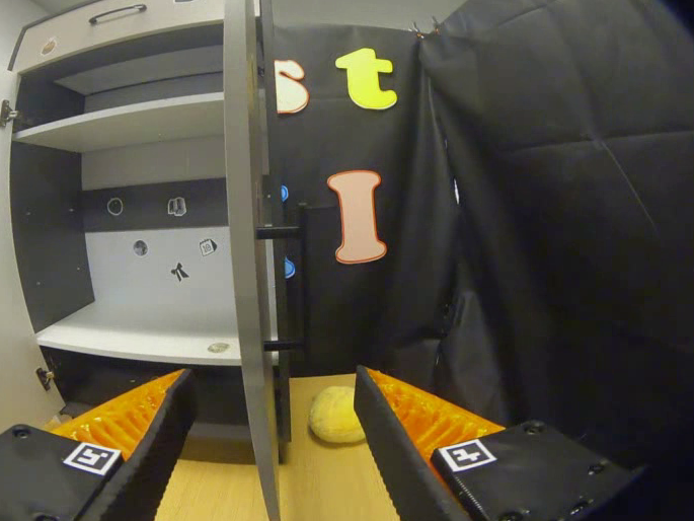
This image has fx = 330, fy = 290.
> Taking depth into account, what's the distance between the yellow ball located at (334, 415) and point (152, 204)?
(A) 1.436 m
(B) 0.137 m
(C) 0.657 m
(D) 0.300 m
(C)
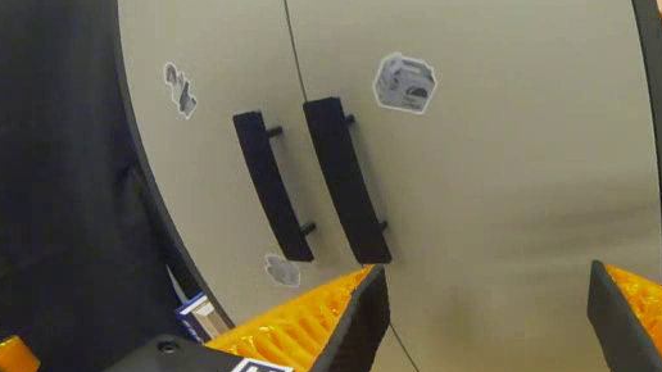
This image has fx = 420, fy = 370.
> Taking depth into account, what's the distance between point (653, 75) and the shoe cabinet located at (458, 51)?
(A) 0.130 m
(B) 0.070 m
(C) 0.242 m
(A)
